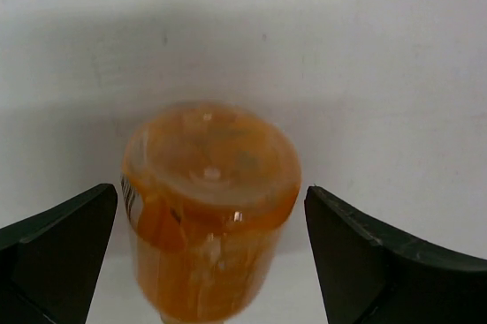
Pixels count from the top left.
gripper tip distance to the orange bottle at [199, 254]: 0.03m
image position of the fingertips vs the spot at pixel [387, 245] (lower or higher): higher
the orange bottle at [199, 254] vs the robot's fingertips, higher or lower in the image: lower
